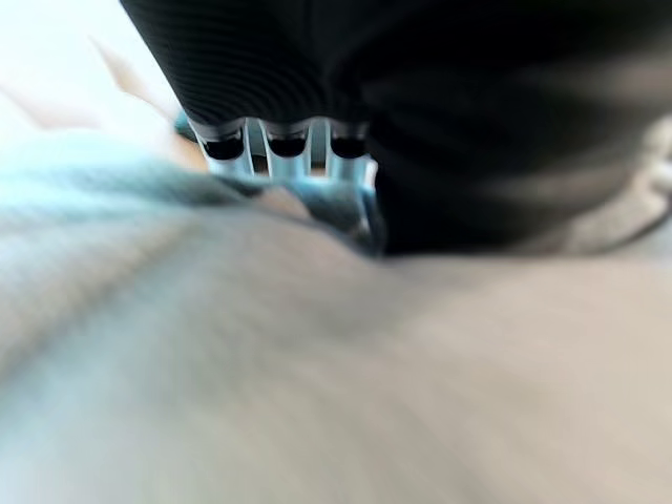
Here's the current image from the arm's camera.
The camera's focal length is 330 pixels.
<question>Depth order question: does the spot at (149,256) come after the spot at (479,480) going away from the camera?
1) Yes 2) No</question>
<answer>1)</answer>
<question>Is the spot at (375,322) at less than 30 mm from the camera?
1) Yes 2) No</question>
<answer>2)</answer>
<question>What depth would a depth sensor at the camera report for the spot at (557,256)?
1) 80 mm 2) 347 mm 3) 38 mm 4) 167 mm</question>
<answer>1)</answer>
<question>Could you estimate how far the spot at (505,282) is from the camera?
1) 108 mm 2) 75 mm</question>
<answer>2)</answer>
